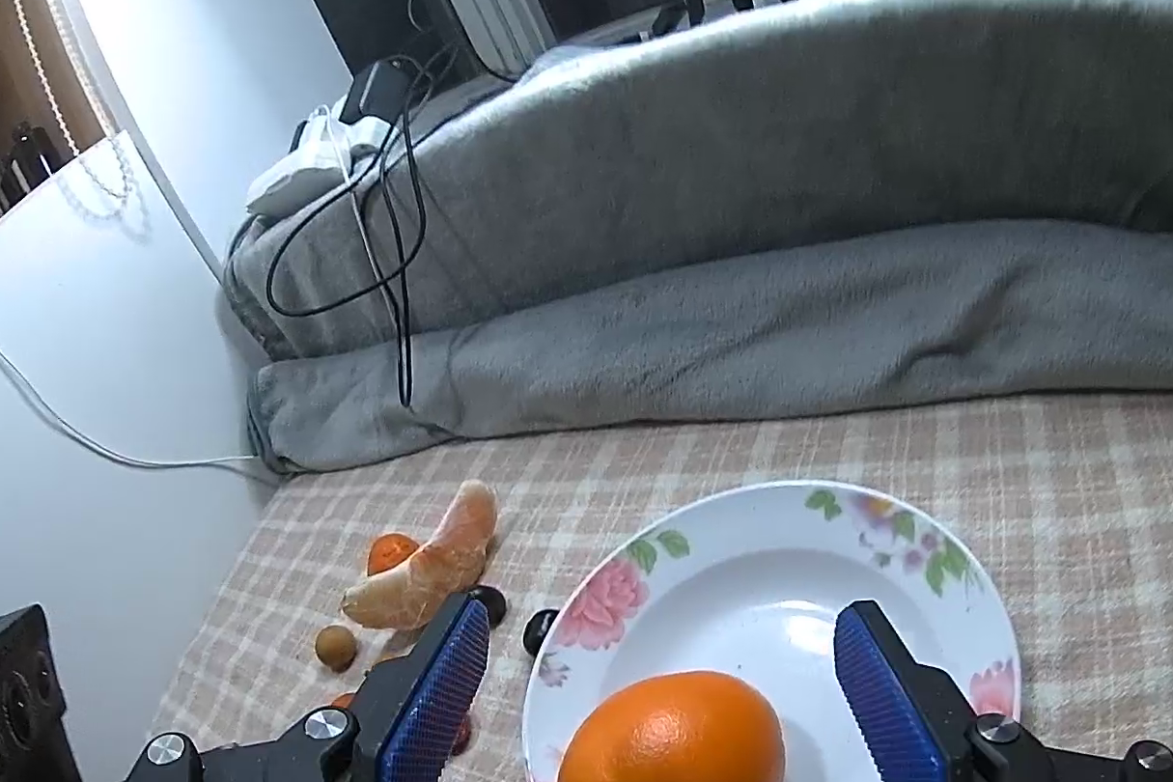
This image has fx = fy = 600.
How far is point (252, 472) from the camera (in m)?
0.494
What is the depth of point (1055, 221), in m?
0.238
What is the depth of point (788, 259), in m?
0.302
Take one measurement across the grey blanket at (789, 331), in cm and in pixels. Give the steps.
True span ≈ 8.8 cm
Opposite edges: (782, 251), (797, 414)
Apparent span = sqrt((797 - 782)^2 + (414 - 251)^2) = 164 px
